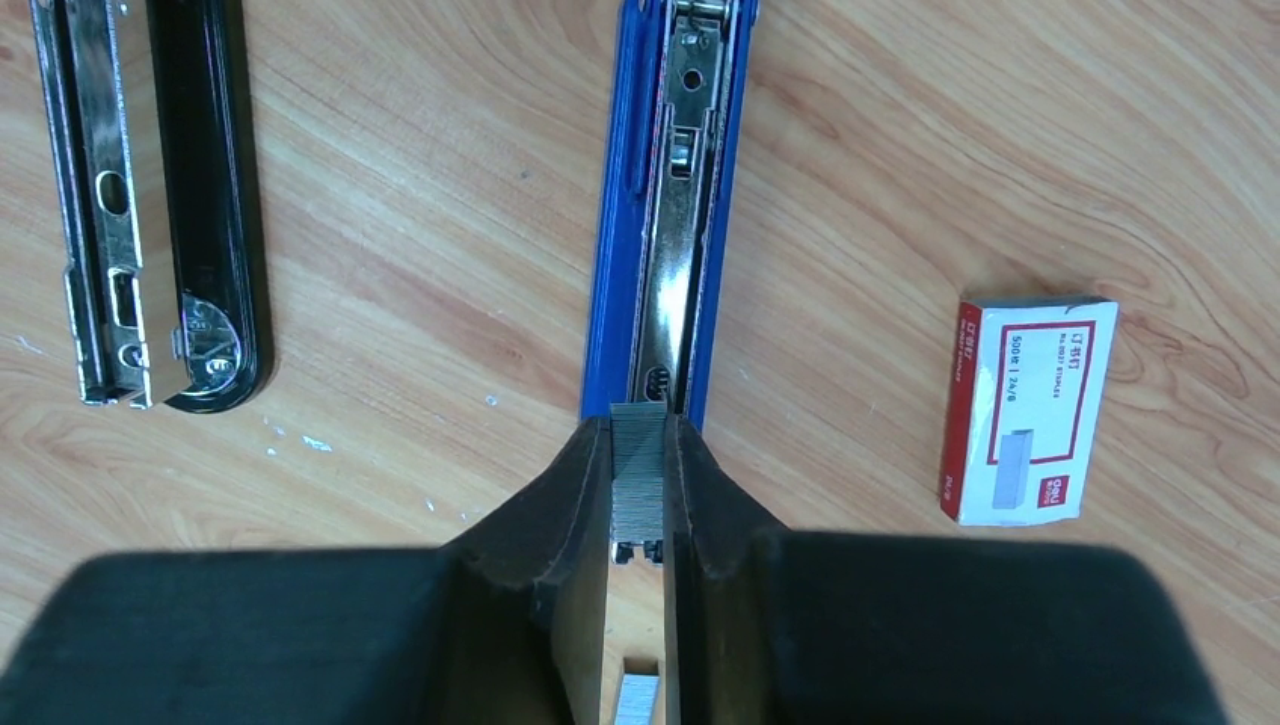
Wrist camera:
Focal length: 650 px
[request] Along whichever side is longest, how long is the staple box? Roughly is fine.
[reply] The length of the staple box is about 70 mm.
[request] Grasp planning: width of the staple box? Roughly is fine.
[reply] The physical width of the staple box comes out to 42 mm.
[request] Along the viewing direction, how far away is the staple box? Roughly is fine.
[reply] The distance between the lens and the staple box is 181 mm.
